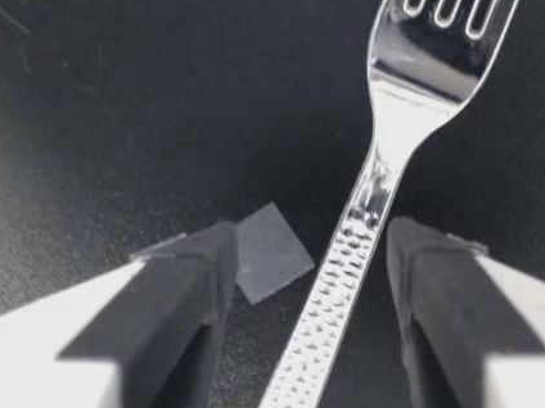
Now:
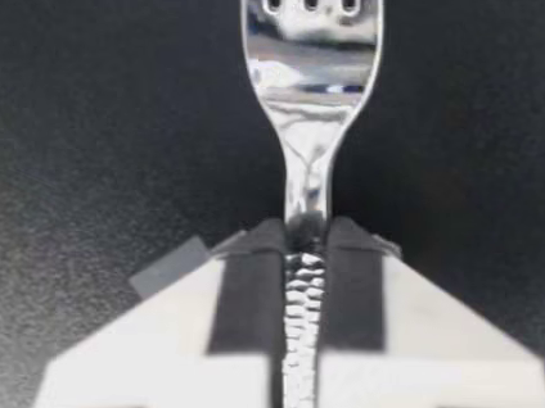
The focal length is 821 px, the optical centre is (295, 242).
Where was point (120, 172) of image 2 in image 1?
[206, 143]
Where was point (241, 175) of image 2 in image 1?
[316, 146]
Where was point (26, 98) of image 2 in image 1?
[125, 74]
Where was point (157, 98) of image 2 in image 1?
[244, 76]
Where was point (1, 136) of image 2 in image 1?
[100, 109]
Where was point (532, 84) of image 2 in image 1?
out of view
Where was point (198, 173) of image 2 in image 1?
[278, 145]
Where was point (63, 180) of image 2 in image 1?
[154, 149]
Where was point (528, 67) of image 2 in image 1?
out of view
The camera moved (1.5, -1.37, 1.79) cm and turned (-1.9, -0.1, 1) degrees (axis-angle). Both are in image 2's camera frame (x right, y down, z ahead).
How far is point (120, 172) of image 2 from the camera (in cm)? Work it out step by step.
Same point in image 1: (206, 143)
Lens distortion: small
Without the rotation = (206, 143) rotated by (1.9, 0.1, -1) degrees = (205, 117)
Shift in x = 205 − 120 = 85 px
Pixels from centre = 205 − 295 = -90 px
Depth = (focal length × move right − pixels from centre × move ahead) ÷ shift = (821 × 1.5 − (-90) × 1.79) ÷ 85 = (1231.5 − (-161.1)) ÷ 85 = 1392.6 ÷ 85 = 16.4 cm
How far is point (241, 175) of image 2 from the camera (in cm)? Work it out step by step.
Same point in image 1: (316, 146)
Lens distortion: small
Without the rotation = (316, 146) rotated by (1.9, 0.1, -1) degrees = (316, 118)
Shift in x = 316 − 241 = 75 px
Pixels from centre = 316 − 295 = 21 px
Depth = (focal length × move right − pixels from centre × move ahead) ÷ shift = (821 × 1.5 − 21 × 1.79) ÷ 75 = (1231.5 − 37.59) ÷ 75 = 1193.91 ÷ 75 = 15.9 cm
